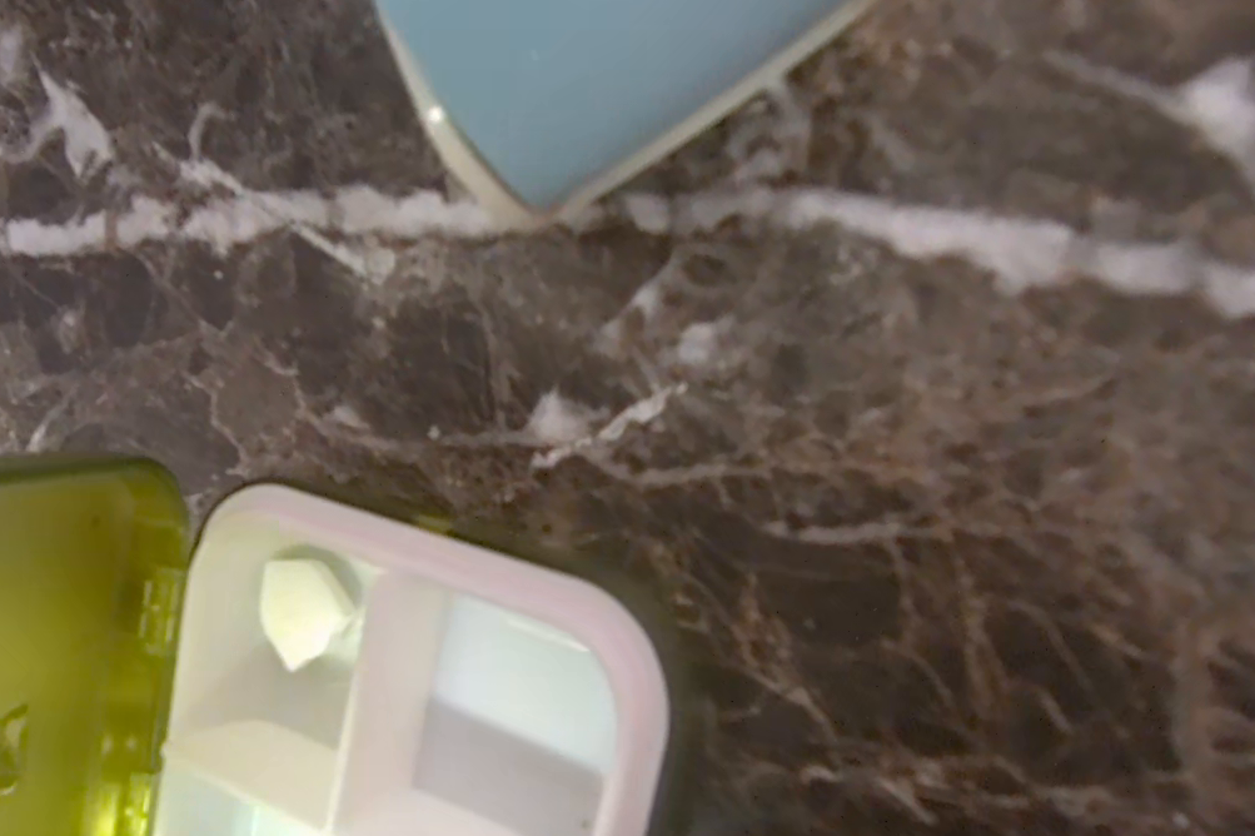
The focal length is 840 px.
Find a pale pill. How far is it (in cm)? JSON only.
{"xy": [302, 612], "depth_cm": 10.6}
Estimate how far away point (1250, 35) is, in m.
0.08
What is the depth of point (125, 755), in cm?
10.8
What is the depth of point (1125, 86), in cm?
8.1
